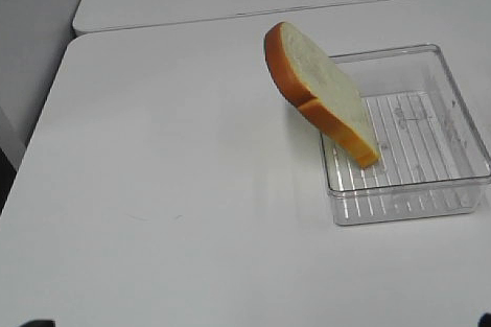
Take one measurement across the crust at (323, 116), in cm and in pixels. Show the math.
Actual span ≈ 14.9 cm
Edges: (265, 35), (361, 168)
Apparent span = √((361 - 265)² + (168 - 35)²) = 164 px
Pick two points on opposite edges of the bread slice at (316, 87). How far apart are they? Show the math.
Actual span ≈ 14.5 cm
Edges: (265, 36), (378, 149)
Apparent span = √((378 - 265)² + (149 - 36)²) = 160 px
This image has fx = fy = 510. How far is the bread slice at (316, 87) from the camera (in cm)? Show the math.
Distance from the camera = focal length × actual span / apparent span = 510 × 14.5 / 160 = 46.2 cm
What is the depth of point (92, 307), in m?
0.42
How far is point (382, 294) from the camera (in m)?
0.40
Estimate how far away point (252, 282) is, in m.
0.42
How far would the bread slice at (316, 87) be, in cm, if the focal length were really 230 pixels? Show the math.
Distance from the camera = focal length × actual span / apparent span = 230 × 14.5 / 160 = 20.8 cm
